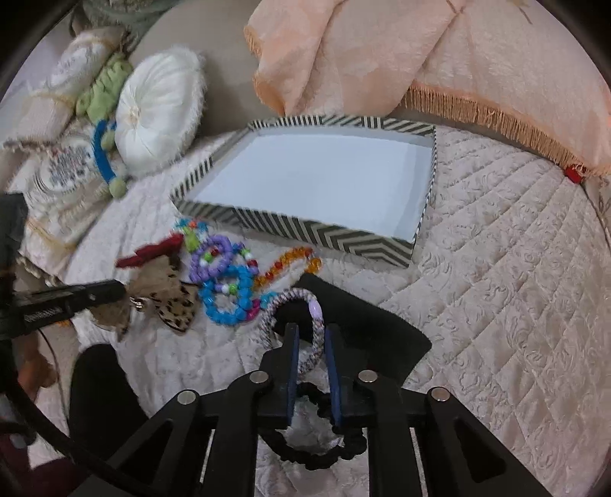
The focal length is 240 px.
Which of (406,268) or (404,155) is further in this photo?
(404,155)

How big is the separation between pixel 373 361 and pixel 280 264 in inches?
4.83

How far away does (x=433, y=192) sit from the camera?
22.8cm

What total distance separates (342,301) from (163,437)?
0.127m

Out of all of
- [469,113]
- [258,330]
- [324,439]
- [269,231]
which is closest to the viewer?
[324,439]

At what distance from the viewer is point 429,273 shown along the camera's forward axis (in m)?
0.180

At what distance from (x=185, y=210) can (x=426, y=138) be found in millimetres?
359

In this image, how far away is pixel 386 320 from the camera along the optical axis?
0.445 ft

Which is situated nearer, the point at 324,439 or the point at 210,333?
the point at 324,439

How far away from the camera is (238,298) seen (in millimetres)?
190

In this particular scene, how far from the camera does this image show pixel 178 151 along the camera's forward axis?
17.87 inches

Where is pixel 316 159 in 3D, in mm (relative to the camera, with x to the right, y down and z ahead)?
(13, -157, 305)

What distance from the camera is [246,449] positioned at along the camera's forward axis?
46 millimetres

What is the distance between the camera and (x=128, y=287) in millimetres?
180

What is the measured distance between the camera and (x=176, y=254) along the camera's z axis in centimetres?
25.5

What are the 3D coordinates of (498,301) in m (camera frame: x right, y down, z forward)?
(0.159, 0.025, 0.148)

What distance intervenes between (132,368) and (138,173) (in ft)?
1.846
